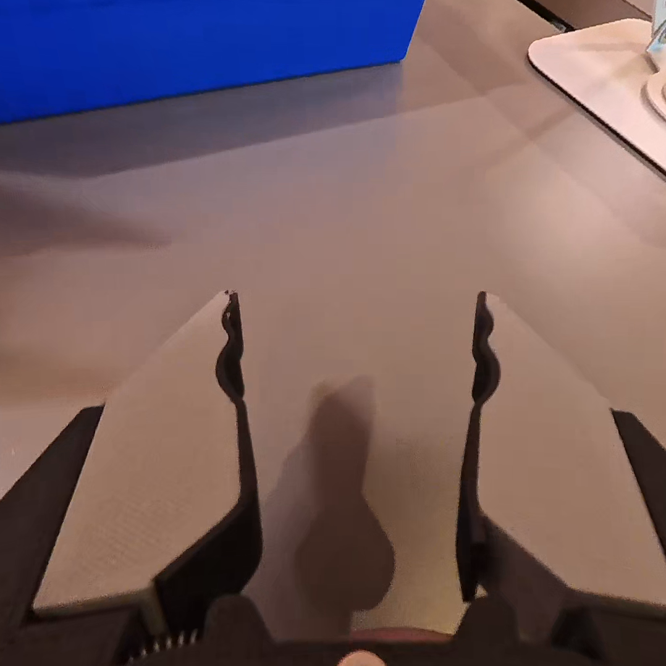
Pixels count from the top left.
> I'd like the distance from the camera to pixel (20, 503).
[1] 126 millimetres
[2] 215 millimetres
[3] 44 millimetres
[4] 74 millimetres
[4] 74 millimetres
> If I drew a straight line from pixel (170, 530) to pixel (188, 351), how long would it be?
[1] 21 millimetres
[2] 94 millimetres
[3] 45 millimetres
[3] 45 millimetres
> Estimate how far from the lens pixel (259, 282) is.
[1] 436 millimetres
[2] 218 millimetres
[3] 308 millimetres
[4] 617 millimetres
[2] 218 millimetres
> Find the distance between pixel (596, 438) and pixel (322, 346).
[1] 132 millimetres
[2] 89 millimetres
[1] 132 millimetres
> Which sits closer to the camera, pixel (322, 346) or pixel (602, 434), in this frame?
[1] pixel (322, 346)
[2] pixel (602, 434)
[2] pixel (602, 434)
> When you look at this picture and think about how far things are from the camera, which would you say is nearer, pixel (596, 438) or pixel (188, 351)?
[1] pixel (188, 351)
[2] pixel (596, 438)
[2] pixel (596, 438)
> Can you estimate how far pixel (20, 503) is from pixel (602, 434)?
[1] 92 millimetres
[2] 152 millimetres
[1] 92 millimetres
> What's the depth of pixel (170, 530) in this frame?
[1] 49 millimetres
[2] 69 millimetres
[2] 69 millimetres
